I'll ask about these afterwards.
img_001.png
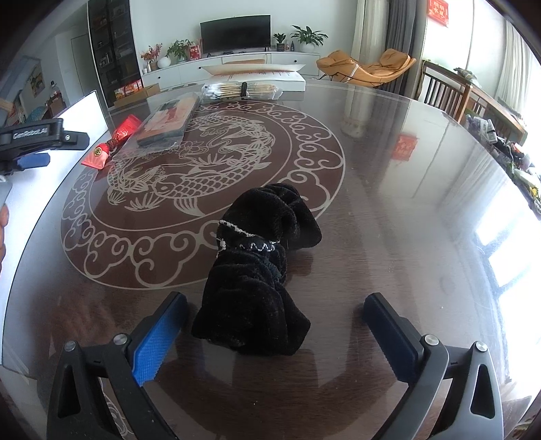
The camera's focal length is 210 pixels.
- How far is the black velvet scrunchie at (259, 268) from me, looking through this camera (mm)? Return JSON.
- {"result_mm": 92}
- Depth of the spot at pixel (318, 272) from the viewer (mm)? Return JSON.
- {"result_mm": 126}
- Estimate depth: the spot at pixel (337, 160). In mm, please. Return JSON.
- {"result_mm": 203}
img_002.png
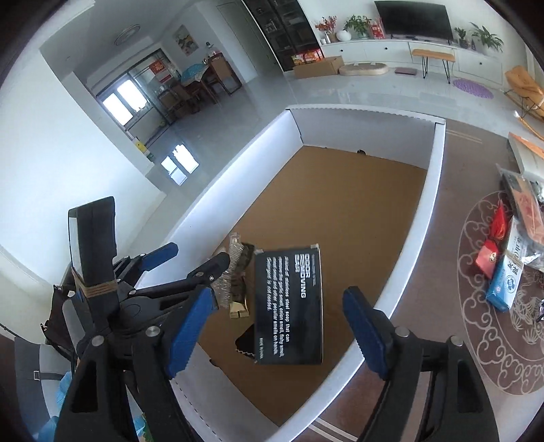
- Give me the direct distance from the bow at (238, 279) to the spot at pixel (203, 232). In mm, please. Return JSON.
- {"result_mm": 122}
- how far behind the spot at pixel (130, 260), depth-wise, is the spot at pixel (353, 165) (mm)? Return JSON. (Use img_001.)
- {"result_mm": 67}
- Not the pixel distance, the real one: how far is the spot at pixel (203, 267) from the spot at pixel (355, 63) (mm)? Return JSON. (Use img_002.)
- {"result_mm": 3063}
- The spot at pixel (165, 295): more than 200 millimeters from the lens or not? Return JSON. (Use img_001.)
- {"result": false}
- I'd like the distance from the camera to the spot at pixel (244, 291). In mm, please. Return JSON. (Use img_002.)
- {"result_mm": 275}
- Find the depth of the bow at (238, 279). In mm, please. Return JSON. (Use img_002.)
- {"result_mm": 269}
